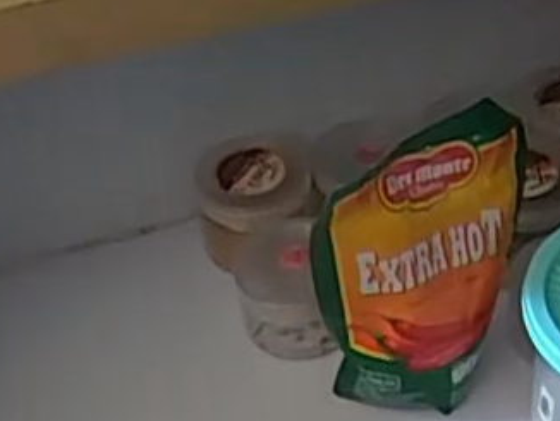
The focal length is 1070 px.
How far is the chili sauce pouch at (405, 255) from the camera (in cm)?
66.1
